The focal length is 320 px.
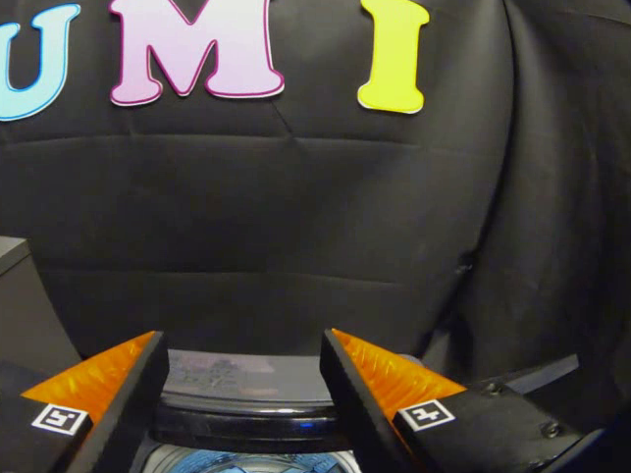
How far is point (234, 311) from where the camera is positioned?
2.566 feet

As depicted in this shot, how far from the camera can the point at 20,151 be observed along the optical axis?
1.614 feet

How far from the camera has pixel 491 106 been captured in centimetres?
65.2

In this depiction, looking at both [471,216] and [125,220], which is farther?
[471,216]

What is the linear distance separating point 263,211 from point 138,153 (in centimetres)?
30.4

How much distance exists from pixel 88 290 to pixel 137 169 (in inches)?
16.60

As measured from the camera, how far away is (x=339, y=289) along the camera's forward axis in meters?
0.795

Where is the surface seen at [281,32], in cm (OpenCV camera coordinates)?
(-4.3, -45.6, 51.1)

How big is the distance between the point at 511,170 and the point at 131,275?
0.997 meters

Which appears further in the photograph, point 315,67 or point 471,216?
point 471,216

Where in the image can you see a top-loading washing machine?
(246, 414)

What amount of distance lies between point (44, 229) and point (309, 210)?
0.664m

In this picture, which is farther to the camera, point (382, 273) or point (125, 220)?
point (382, 273)

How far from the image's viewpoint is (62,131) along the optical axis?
507 mm

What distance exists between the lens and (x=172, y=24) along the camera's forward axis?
458 mm

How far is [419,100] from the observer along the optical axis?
2.048 feet

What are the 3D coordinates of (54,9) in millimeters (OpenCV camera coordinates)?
(-544, -594, 349)

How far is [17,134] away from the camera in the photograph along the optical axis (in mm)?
471
